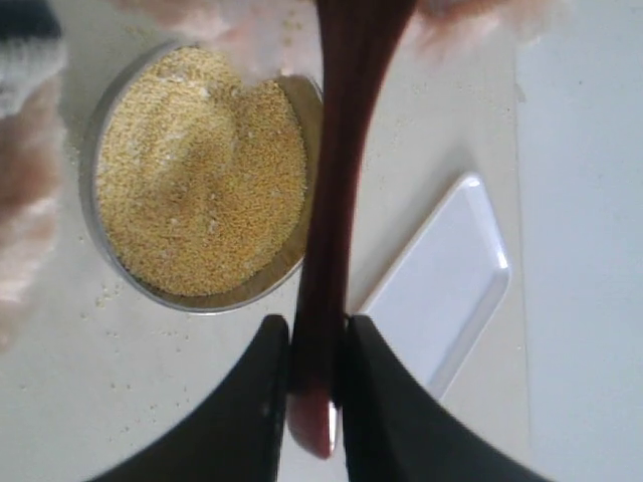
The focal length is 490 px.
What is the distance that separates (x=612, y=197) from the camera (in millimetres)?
516

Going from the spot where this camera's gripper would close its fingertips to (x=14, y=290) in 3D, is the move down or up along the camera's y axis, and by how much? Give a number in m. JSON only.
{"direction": "up", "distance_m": 0.019}

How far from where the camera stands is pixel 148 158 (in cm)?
23.3

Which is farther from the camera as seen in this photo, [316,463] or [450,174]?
[450,174]

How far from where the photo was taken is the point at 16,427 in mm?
261

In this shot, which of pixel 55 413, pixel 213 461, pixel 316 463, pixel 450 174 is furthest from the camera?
pixel 450 174

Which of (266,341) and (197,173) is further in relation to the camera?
(197,173)

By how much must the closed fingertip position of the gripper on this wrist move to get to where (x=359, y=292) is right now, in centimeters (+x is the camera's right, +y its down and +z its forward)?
(3.5, 3.1, 31.0)

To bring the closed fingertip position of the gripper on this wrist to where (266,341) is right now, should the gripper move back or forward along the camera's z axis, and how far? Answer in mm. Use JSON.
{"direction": "back", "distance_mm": 20}

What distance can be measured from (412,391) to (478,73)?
1.528 ft

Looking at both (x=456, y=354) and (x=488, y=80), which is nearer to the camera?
(x=488, y=80)

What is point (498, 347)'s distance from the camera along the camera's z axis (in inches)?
25.33

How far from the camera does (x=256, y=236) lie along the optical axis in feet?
0.933

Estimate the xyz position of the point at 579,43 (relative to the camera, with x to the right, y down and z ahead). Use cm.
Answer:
(24.6, -16.7, 47.2)

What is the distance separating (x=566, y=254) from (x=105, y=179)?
1.771 ft

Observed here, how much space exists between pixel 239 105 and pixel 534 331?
1.897 ft

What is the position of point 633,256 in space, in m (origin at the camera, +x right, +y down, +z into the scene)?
(0.331, 0.038, 0.527)

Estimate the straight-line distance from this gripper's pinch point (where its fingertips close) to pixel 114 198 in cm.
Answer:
14.2

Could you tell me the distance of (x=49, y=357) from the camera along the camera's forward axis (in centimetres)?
26.5

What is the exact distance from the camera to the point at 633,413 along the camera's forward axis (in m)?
0.620

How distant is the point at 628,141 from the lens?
18.84 inches

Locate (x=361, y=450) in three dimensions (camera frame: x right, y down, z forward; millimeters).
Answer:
(7, 40, 87)

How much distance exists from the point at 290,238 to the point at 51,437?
0.171m

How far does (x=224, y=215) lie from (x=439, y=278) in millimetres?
301

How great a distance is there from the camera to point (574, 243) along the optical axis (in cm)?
57.5

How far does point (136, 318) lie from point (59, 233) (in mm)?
68

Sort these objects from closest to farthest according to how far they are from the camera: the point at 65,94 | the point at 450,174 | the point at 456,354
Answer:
1. the point at 65,94
2. the point at 450,174
3. the point at 456,354
